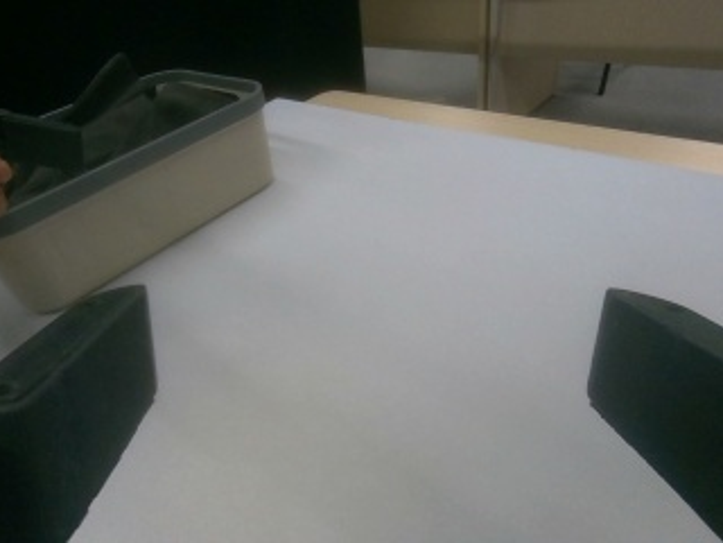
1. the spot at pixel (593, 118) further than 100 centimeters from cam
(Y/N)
Y
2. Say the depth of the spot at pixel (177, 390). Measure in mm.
From where the picture was taken, the spot at pixel (177, 390) is about 285 millimeters away.
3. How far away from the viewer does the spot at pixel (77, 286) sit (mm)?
In camera coordinates, the spot at pixel (77, 286) has a depth of 357 millimeters.
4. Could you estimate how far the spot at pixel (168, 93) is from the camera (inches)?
In camera coordinates, the spot at pixel (168, 93) has a depth of 15.6 inches.
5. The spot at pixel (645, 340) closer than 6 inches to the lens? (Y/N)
Y
